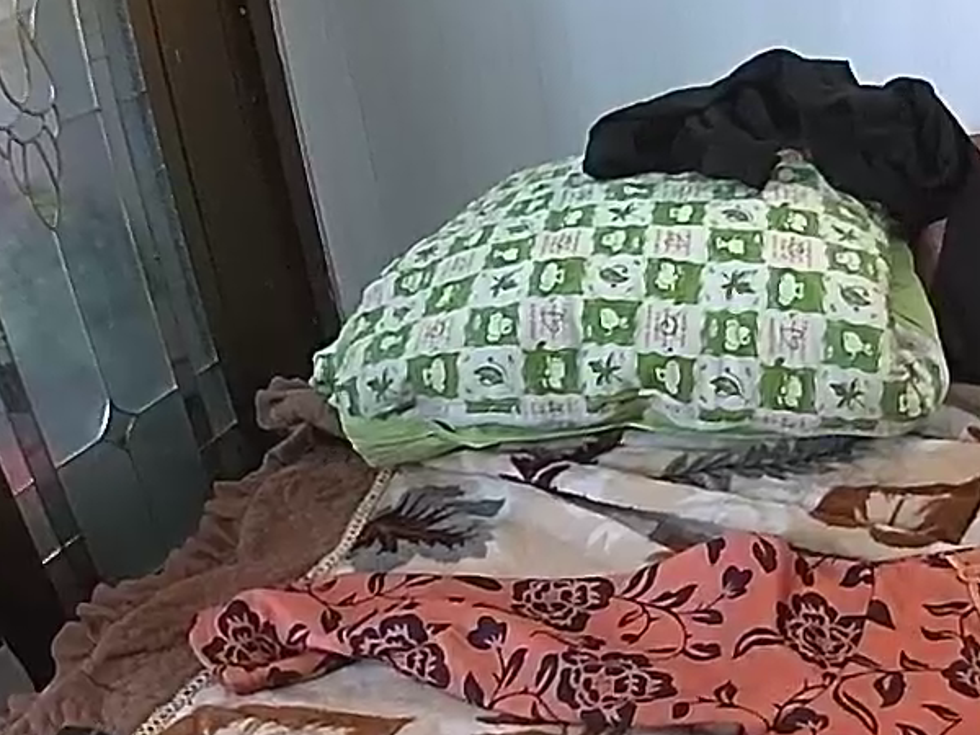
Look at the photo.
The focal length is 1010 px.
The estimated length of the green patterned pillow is 514 mm.
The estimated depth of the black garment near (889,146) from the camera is 838 mm.
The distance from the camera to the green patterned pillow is 798 mm.
